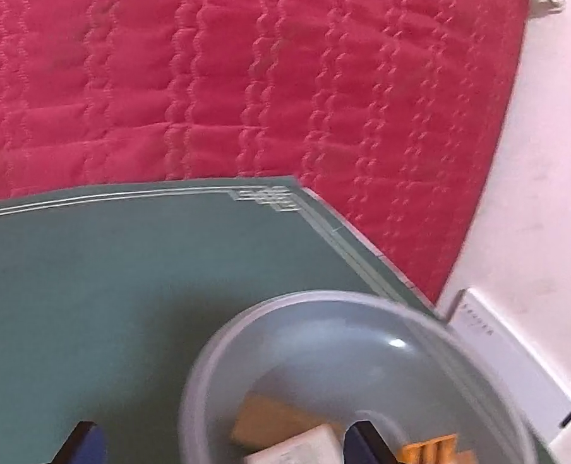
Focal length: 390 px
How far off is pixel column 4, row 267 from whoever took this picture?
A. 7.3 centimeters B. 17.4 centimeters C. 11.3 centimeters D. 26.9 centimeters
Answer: D
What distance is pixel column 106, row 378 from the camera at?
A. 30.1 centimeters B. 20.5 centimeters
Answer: B
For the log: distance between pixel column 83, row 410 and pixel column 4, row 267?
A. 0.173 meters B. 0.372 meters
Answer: A
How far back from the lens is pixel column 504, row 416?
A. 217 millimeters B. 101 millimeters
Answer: A
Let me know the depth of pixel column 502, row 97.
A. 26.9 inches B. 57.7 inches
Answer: A
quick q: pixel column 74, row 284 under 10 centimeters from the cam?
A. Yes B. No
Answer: B
